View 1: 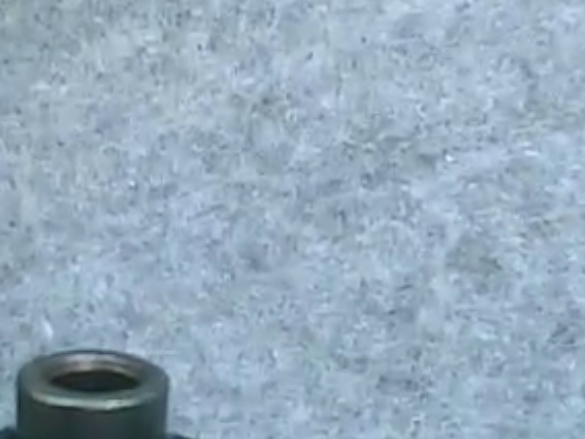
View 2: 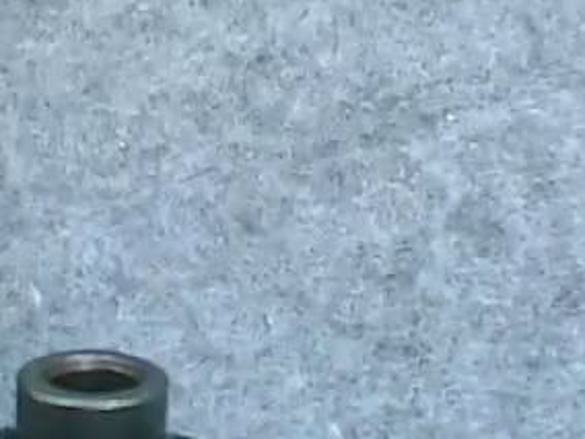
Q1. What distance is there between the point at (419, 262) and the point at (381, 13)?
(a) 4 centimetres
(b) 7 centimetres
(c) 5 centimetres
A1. (c)

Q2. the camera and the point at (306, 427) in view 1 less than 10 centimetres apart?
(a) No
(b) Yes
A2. (a)

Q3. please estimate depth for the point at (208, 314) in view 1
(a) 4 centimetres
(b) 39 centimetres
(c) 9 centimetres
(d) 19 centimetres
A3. (d)

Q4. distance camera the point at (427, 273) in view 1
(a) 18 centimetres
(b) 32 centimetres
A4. (a)

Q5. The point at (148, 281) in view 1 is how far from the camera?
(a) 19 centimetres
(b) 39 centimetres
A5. (a)

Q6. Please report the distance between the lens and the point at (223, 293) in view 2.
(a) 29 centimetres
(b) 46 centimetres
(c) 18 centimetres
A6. (c)

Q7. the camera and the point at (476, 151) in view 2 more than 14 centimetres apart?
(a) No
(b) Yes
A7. (b)

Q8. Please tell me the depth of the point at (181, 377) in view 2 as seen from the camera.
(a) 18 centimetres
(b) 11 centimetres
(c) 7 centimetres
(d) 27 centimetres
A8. (a)

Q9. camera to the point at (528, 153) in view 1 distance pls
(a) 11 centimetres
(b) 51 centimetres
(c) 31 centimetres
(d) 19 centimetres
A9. (d)

